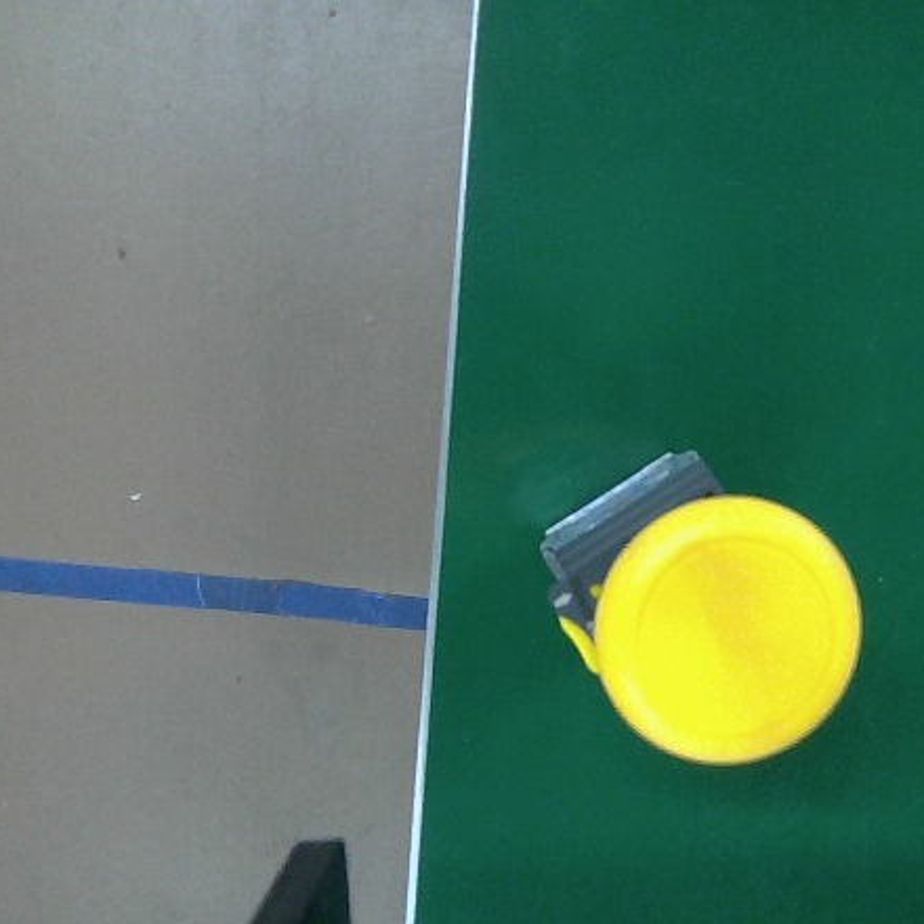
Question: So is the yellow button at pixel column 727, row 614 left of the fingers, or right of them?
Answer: right

